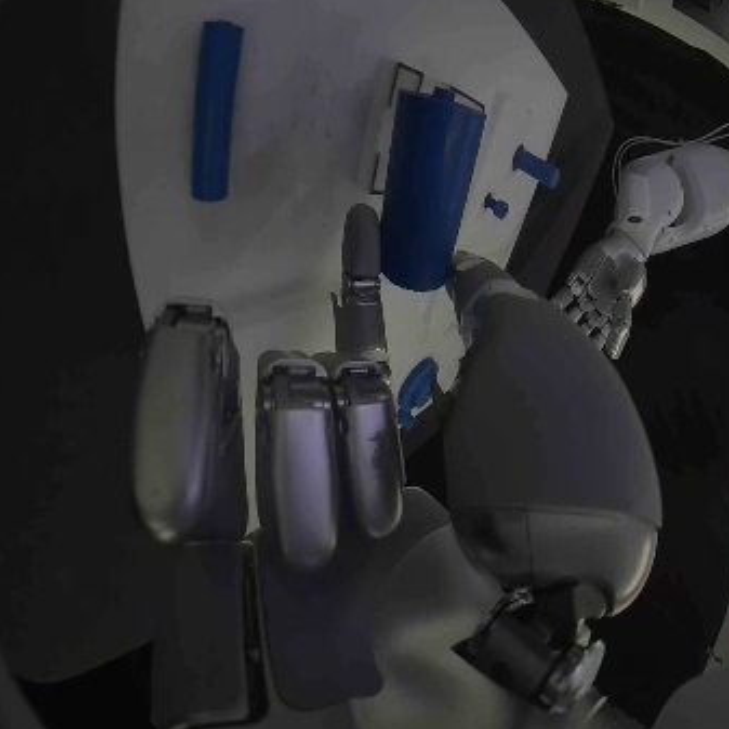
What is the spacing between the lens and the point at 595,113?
0.306 m

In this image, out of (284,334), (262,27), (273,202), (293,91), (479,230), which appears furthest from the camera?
(479,230)

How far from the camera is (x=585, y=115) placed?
0.933 ft

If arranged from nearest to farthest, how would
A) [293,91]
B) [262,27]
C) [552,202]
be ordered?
[262,27] < [293,91] < [552,202]

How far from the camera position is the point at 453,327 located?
32.4cm

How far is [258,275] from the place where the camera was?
139 mm

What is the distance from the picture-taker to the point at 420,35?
11.0 cm

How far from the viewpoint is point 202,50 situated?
65 millimetres

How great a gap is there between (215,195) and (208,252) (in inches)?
1.13

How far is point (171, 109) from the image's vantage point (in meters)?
0.076

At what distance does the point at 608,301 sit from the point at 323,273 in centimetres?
36.8

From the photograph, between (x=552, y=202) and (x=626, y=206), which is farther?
(x=552, y=202)

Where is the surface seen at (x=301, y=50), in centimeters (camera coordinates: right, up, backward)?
(-2.9, 10.1, -8.9)

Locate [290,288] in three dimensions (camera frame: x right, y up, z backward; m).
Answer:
(-0.041, 0.033, -0.157)

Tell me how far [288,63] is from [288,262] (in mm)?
78

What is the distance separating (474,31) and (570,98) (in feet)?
0.757

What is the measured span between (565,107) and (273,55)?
35.1cm

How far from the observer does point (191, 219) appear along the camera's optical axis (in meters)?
0.103

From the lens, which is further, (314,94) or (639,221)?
(639,221)

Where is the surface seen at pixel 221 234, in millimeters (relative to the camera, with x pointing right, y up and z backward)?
(-64, 44, -116)

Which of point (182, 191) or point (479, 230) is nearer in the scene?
point (182, 191)

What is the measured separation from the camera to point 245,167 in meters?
0.106

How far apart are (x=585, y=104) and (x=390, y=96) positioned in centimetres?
39.1
